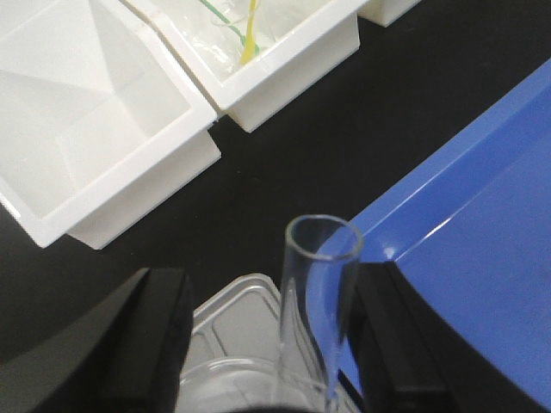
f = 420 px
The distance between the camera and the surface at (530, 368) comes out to 20.0 cm.
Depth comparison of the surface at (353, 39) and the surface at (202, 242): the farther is the surface at (353, 39).
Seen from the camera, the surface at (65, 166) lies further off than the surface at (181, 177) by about 7.1 cm.
